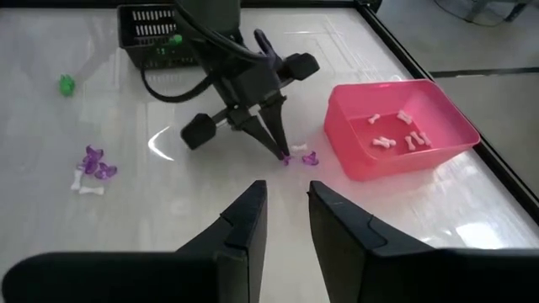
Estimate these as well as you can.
Q1. Fingertips to the pink bin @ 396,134: how far? Report lengths in mm.
A1. The gap is 382 mm.

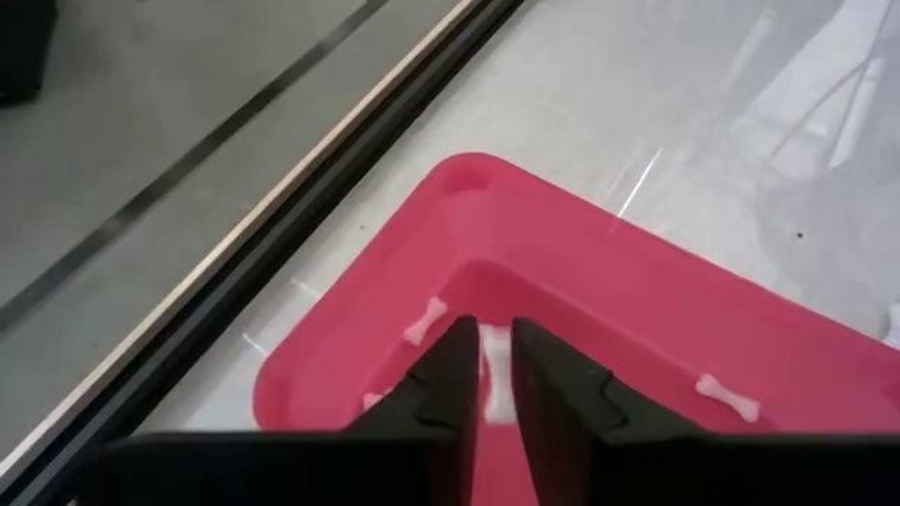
Q2. Fingertips to the white bone @ 499,375: how far? Report lengths in mm.
A2. The gap is 97 mm.

